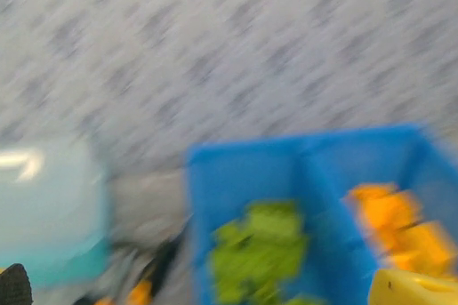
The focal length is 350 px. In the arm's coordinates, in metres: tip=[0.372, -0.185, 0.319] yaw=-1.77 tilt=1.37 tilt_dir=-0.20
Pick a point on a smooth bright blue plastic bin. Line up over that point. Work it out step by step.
Smooth bright blue plastic bin: at (202, 254)
Where the gripper would land: below the image
Offset right in the image ≈ 0.000 m
Offset up in the image ≈ 0.148 m
Image right, in the arm's axes = (cos(yaw), sin(yaw)) = (cos(-1.77), sin(-1.77)) = (-0.198, -0.980)
Image up, in the arm's axes = (-sin(yaw), cos(yaw)) = (0.980, -0.198)
Move = offset right × image right + offset up × image up = 0.000 × (-0.198, -0.980) + 0.148 × (0.980, -0.198) = (0.145, -0.029) m
New position = tip + move = (0.372, -0.185) + (0.145, -0.029) = (0.517, -0.214) m
Length of the move = √(0.145² + (-0.029)²) = 0.148 m
Lined up before the move (within 0.02 m)? 0.148 ≥ 0.02, so no
